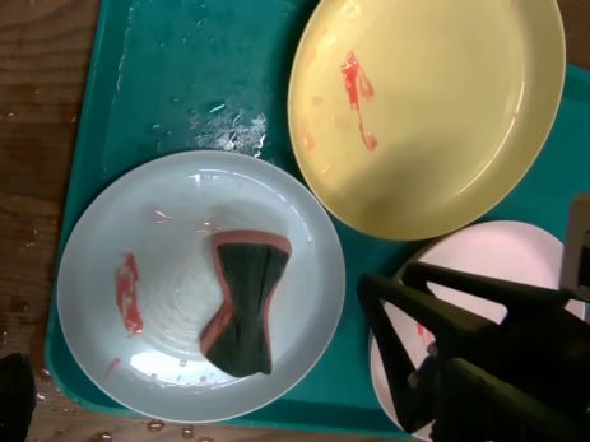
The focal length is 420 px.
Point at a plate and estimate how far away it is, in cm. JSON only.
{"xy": [199, 192], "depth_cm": 26.6}
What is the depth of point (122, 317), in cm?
27.7
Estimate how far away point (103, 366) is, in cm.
27.5
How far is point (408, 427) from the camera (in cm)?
19.4
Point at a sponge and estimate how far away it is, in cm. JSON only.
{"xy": [250, 252], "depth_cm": 25.6}
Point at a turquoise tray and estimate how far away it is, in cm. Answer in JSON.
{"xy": [190, 69], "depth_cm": 25.3}
